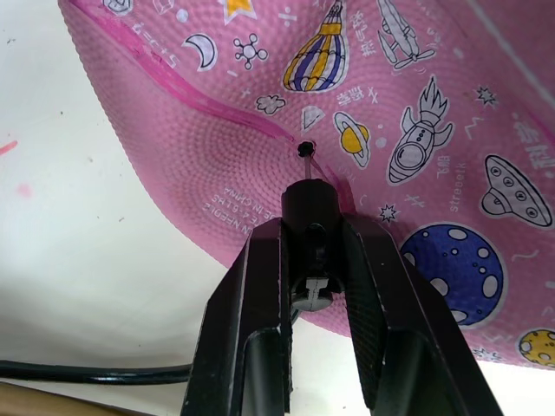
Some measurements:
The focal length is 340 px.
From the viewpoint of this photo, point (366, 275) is 0.069 metres away.
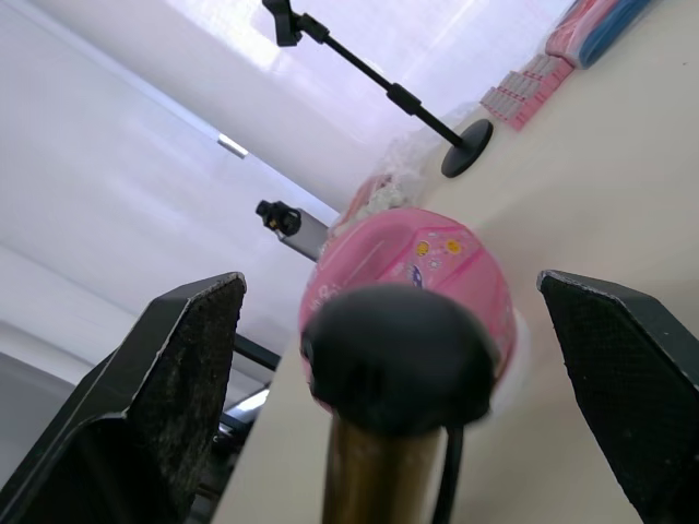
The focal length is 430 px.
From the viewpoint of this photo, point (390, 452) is 0.076 metres away.
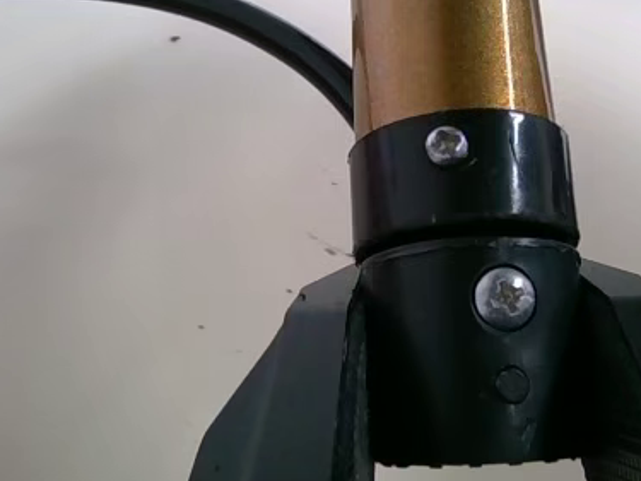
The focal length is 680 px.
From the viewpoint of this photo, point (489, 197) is 0.078 metres away.
